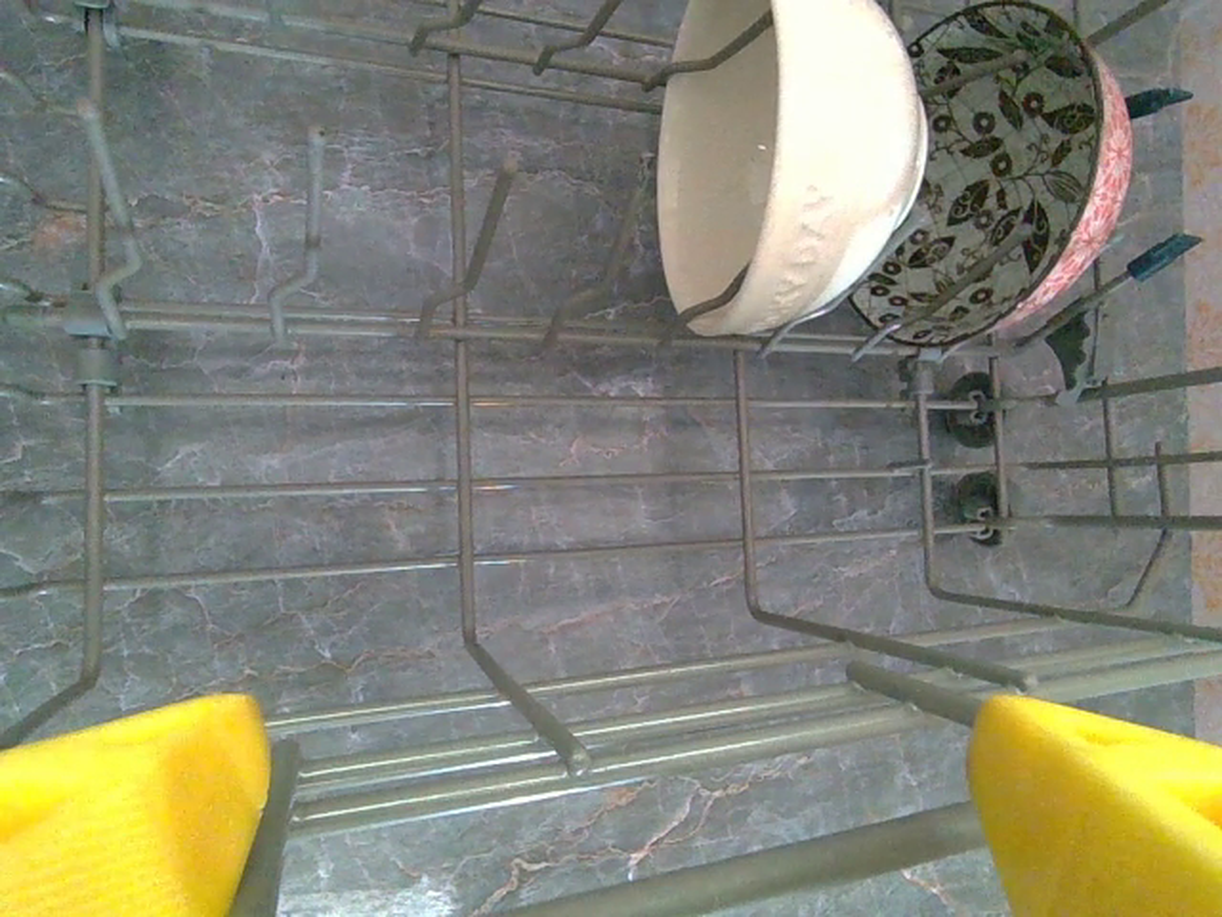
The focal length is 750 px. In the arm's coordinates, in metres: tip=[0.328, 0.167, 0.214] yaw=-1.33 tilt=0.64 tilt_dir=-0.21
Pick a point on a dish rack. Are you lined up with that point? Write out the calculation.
Dish rack: pixel (459, 383)
Going straight down, the gripper lands at: (467, 609)
Gap right in the image ≈ -0.001 m
Gap up in the image ≈ 0.083 m
Image right, in the arm's axes = (cos(yaw), sin(yaw)) = (cos(-1.33), sin(-1.33)) = (0.238, -0.971)
Image up, in the arm's axes = (-sin(yaw), cos(yaw)) = (0.971, 0.238)
Move = gap right · image right + gap up · image up = -0.001 · (0.238, -0.971) + 0.083 · (0.971, 0.238) = (0.080, 0.021) m
Target = tip + move = (0.328, 0.167) + (0.080, 0.021) = (0.408, 0.188) m
Length of the move = √(0.080² + 0.021²) = 0.083 m
Lined up (within 0.02 m)? 0.083 ≥ 0.02, so no
